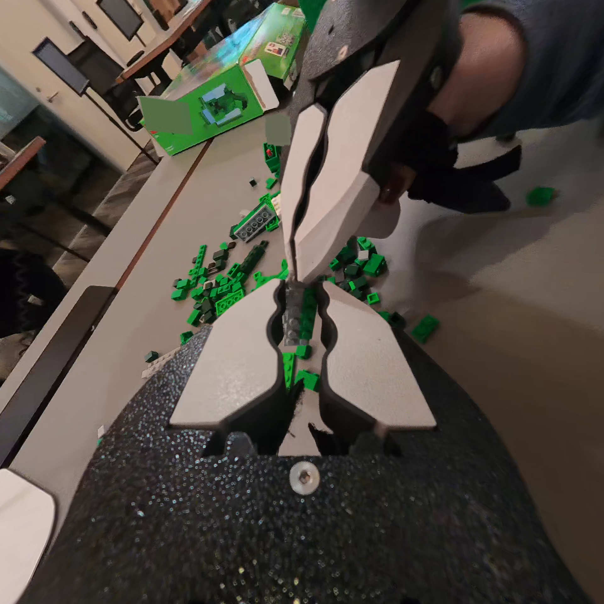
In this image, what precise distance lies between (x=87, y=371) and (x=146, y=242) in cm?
21.1

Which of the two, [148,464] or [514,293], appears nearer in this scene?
[148,464]

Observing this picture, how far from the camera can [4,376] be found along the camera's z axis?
2.190 m

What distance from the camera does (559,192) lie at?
0.545 feet

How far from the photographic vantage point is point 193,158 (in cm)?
50.2

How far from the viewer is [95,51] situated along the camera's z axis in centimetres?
236.5

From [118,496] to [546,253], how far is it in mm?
221

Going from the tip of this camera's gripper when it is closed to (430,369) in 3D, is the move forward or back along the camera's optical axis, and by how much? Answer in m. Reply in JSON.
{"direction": "back", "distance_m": 0.066}

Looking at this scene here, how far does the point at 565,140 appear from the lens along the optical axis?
0.181 metres

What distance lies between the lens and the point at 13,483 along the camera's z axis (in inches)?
10.59

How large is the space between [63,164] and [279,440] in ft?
14.284

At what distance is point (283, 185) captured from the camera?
0.143 meters

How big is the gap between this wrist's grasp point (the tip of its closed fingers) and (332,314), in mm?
47

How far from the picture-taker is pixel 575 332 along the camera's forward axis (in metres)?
0.130

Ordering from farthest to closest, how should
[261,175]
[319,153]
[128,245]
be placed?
[128,245] > [261,175] > [319,153]

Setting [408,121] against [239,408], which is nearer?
[239,408]

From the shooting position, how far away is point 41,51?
1.849m

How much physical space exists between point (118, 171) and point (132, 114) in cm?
128.9

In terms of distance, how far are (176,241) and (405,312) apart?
33.5 centimetres

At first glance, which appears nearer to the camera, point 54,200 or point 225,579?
point 225,579

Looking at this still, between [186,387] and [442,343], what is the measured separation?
0.145 meters

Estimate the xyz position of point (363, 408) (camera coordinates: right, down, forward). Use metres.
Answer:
(0.016, 0.028, 0.067)

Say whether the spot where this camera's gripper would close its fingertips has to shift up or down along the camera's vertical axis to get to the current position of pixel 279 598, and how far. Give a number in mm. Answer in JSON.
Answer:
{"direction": "down", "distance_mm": 52}

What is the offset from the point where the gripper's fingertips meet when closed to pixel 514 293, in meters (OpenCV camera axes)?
(0.126, 0.004, 0.007)

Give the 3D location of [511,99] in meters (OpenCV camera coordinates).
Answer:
(0.105, -0.101, 0.127)

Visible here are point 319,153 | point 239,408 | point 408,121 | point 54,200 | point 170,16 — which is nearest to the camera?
point 239,408

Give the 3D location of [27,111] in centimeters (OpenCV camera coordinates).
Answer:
(-291.2, -202.3, 269.1)
